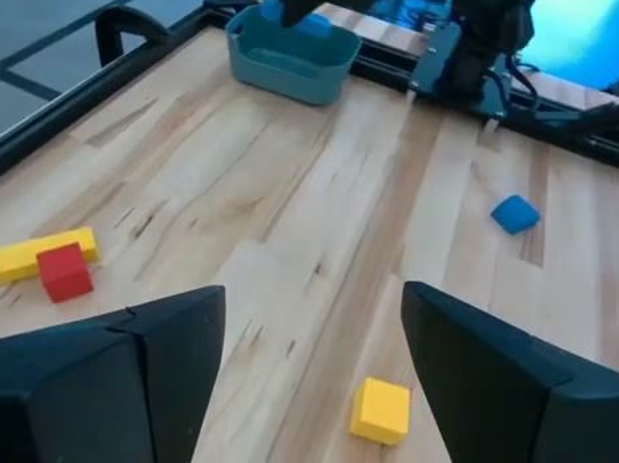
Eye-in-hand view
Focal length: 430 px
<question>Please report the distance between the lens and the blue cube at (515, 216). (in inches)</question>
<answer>16.7 in.</answer>
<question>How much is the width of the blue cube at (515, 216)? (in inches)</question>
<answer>1.4 in.</answer>
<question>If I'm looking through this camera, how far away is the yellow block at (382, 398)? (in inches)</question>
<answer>11.0 in.</answer>
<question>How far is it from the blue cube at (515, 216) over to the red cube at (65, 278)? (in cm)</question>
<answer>41.0 cm.</answer>
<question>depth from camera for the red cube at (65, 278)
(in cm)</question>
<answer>31.1 cm.</answer>
